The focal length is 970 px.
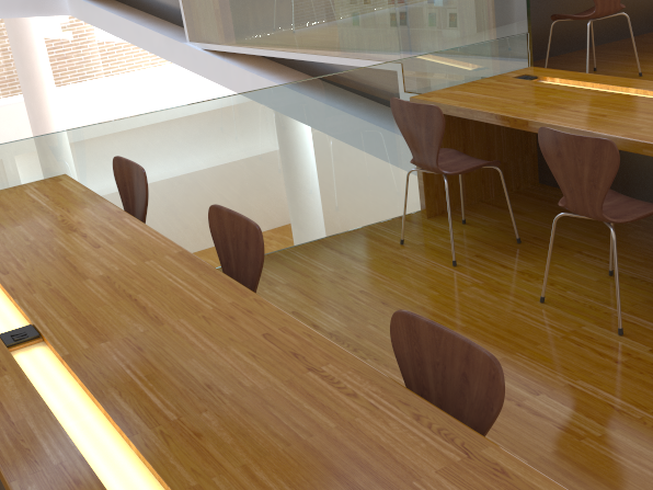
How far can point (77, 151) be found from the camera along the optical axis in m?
4.14

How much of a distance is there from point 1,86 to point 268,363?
530 inches

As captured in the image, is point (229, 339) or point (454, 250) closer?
point (229, 339)

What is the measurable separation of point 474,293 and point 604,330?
0.62m

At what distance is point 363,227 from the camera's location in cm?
483

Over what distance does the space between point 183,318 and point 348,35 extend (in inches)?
162

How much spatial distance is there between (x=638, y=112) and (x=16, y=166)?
251 cm

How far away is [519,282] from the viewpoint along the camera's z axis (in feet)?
12.9

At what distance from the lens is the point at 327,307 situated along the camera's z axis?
3.94 metres

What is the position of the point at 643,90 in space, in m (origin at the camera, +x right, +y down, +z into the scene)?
(1.36, -0.66, 4.17)

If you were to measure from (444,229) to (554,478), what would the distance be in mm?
2144

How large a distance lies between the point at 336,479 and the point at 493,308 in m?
2.13

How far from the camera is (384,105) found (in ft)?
15.4

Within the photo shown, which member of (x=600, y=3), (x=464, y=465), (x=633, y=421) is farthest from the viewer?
(x=600, y=3)

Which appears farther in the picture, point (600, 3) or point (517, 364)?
point (600, 3)

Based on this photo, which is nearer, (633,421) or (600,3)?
(633,421)

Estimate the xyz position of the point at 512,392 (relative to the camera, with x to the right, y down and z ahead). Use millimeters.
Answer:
(597, 475, 3087)

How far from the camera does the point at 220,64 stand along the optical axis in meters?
7.75

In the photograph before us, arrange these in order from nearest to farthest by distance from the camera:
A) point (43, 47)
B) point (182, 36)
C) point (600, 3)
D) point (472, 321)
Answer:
point (472, 321) → point (600, 3) → point (182, 36) → point (43, 47)

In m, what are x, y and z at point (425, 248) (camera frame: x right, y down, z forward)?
(0.45, 0.02, 4.43)

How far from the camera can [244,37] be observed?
7.38m

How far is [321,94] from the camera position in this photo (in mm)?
4545

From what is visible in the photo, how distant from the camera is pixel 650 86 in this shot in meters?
4.22
